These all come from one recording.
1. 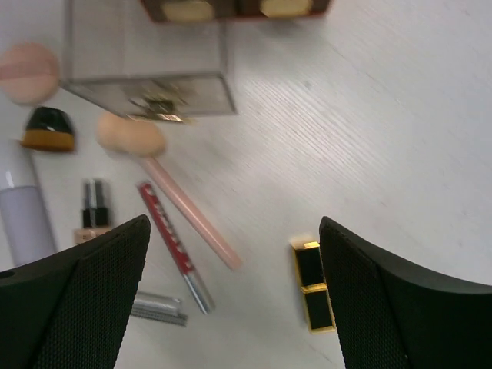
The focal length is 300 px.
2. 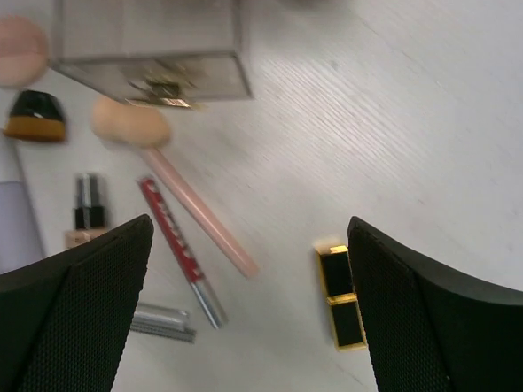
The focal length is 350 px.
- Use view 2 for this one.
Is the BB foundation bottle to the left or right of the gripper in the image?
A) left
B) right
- A
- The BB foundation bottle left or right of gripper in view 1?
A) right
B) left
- B
